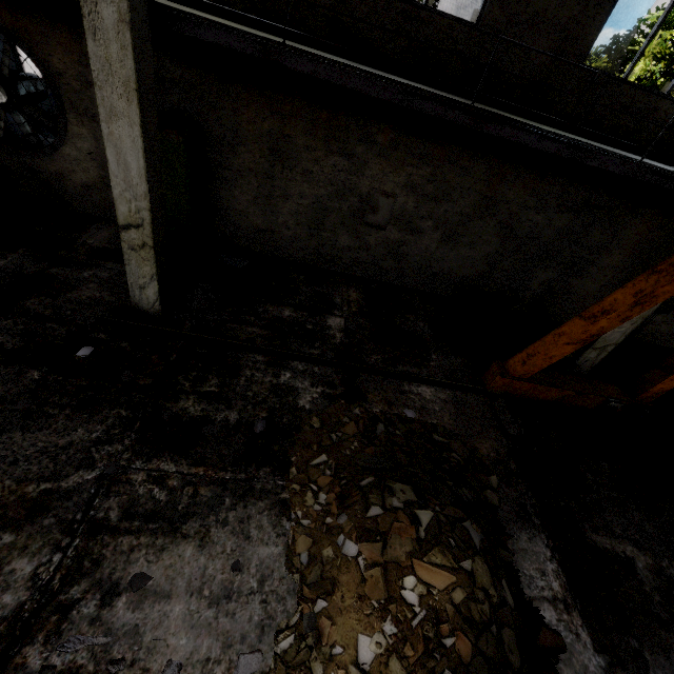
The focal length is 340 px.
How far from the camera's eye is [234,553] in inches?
139

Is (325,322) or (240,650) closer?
(240,650)

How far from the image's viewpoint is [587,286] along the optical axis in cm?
882

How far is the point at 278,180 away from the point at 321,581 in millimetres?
7012

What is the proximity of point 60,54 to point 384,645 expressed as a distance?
31.8ft

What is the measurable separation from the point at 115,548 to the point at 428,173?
308 inches

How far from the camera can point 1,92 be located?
20.2ft

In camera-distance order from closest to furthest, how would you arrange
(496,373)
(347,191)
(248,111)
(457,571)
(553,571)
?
1. (457,571)
2. (553,571)
3. (496,373)
4. (248,111)
5. (347,191)

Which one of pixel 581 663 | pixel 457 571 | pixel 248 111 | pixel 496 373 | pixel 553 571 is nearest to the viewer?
pixel 457 571

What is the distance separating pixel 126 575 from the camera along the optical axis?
3189mm

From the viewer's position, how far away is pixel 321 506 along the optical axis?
13.4 feet

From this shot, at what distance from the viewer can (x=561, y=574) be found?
4.23 meters

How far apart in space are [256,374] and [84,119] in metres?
6.06

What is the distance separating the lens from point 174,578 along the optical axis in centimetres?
326

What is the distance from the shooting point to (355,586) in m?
3.30

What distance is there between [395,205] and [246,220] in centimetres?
339

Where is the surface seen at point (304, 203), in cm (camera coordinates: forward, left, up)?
(748, 71, 296)

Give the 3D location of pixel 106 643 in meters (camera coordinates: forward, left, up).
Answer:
(2.83, 1.94, -2.58)

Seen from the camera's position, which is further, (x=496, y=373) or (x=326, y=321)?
(x=326, y=321)

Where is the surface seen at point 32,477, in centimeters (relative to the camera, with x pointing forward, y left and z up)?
(359, 325, -150)

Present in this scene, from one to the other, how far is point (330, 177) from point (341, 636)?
24.1 feet

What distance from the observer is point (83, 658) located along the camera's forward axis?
9.00 feet
